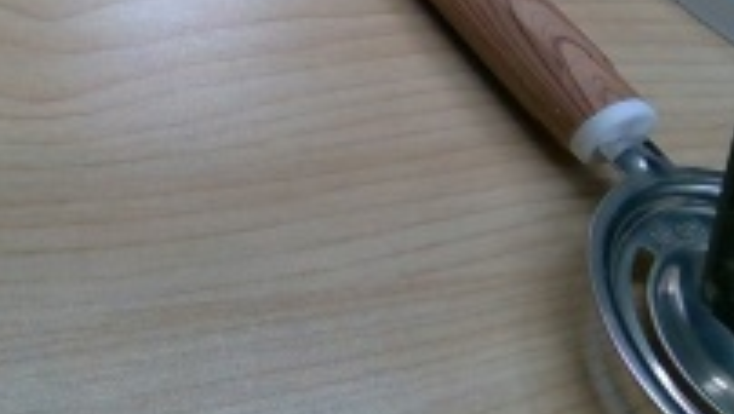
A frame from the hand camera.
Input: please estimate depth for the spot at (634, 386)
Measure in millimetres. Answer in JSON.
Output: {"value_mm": 152}
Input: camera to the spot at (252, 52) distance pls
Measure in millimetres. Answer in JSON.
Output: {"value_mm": 173}
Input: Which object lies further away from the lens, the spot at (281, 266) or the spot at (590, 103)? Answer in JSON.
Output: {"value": "spot at (590, 103)"}
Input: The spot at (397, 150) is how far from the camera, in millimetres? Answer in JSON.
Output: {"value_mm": 169}
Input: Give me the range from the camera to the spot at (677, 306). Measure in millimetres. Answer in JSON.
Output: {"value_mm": 150}
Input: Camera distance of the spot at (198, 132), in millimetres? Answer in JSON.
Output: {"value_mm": 154}
